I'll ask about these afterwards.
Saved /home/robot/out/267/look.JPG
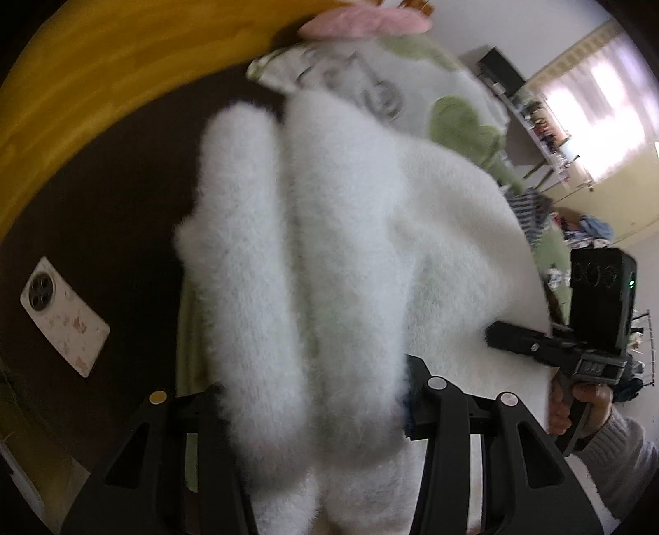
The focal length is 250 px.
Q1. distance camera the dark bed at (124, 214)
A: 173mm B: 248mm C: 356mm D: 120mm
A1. B

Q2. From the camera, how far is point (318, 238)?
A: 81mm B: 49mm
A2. A

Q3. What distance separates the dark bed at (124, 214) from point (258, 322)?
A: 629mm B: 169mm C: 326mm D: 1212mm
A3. C

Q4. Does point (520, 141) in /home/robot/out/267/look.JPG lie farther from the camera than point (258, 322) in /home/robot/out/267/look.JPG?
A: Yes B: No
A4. A

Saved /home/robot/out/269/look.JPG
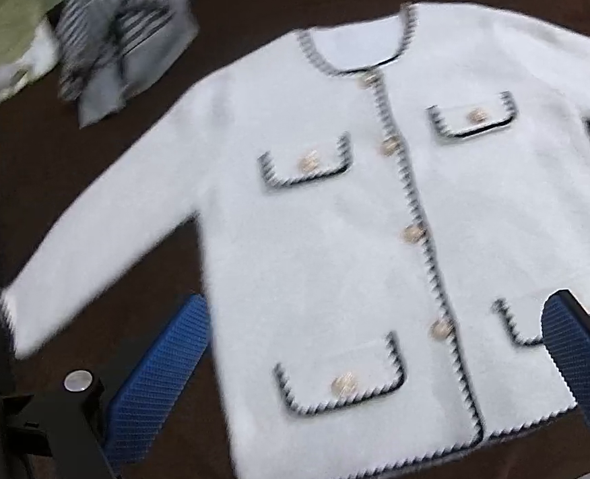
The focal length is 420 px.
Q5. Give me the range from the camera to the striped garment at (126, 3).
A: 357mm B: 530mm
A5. B

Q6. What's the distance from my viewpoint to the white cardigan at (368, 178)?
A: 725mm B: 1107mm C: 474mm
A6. C

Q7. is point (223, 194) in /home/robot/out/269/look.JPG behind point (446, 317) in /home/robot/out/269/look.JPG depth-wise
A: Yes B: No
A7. A

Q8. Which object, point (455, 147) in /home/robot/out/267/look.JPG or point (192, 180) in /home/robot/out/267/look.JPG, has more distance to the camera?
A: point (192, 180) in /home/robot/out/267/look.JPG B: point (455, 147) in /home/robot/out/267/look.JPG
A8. B

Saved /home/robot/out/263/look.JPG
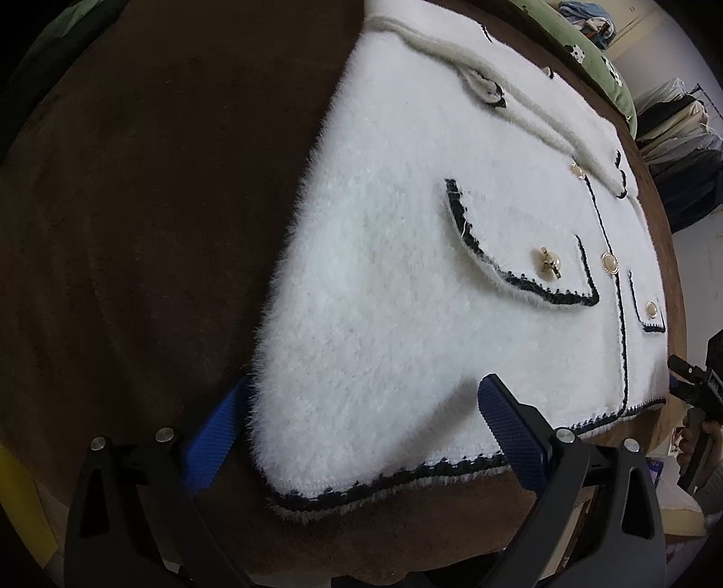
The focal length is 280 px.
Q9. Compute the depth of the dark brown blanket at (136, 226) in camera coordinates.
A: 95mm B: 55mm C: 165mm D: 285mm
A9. A

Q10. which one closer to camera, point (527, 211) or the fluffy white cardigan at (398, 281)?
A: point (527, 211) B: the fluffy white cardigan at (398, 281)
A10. B

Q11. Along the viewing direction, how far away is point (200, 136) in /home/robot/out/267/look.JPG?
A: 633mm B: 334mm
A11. B

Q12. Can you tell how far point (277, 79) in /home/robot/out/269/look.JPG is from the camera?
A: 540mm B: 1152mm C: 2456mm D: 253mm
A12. A

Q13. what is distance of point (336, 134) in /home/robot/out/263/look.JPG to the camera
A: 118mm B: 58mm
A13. A

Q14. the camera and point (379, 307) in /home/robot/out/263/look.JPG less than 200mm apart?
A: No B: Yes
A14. B

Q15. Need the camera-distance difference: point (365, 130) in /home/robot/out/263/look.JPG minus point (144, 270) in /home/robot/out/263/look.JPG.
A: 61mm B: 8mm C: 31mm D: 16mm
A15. C

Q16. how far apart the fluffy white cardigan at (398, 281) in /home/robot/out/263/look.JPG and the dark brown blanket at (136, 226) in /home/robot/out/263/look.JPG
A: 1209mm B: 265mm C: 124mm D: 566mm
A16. C

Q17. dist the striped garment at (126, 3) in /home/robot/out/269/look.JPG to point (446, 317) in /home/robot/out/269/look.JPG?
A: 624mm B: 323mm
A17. A

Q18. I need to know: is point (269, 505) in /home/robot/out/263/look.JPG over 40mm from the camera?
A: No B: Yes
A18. B

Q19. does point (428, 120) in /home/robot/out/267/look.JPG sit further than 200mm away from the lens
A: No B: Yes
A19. B

